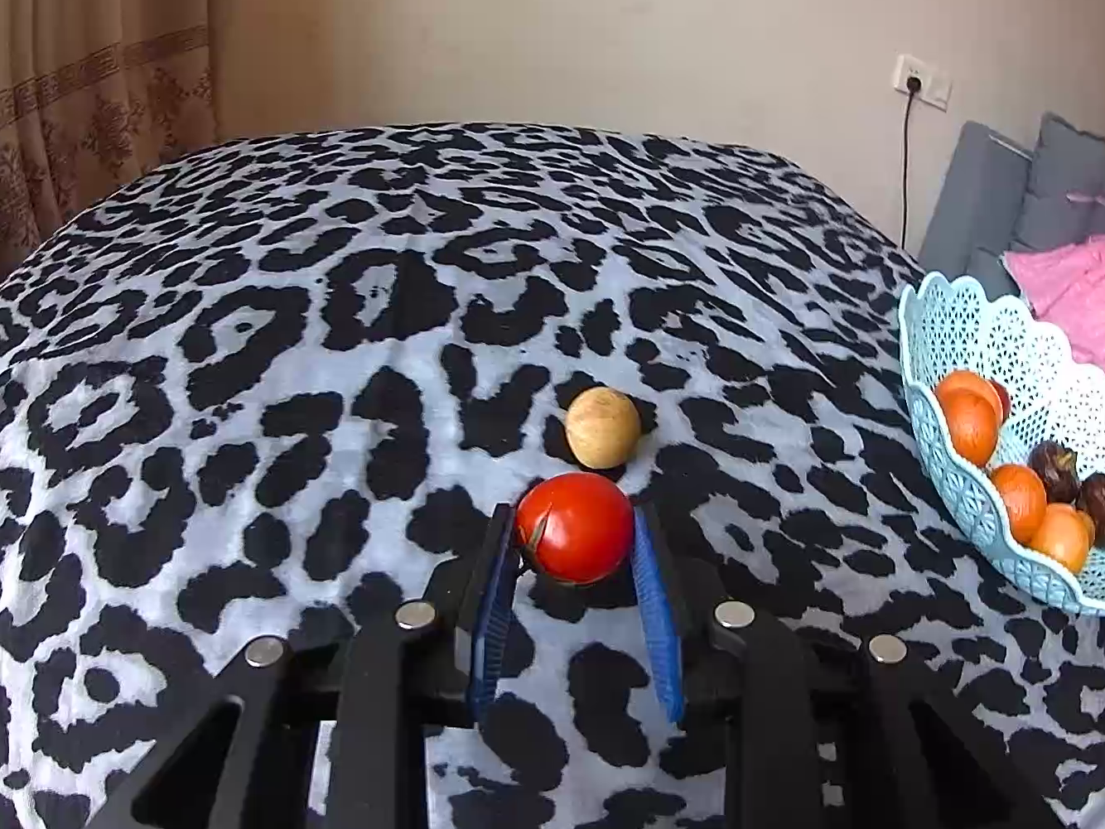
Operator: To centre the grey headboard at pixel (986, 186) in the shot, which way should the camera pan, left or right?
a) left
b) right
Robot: b
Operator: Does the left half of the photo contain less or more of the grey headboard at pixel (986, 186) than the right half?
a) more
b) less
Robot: b
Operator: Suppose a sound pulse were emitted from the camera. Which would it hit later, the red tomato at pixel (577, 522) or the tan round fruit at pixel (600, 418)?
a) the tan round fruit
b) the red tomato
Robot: a
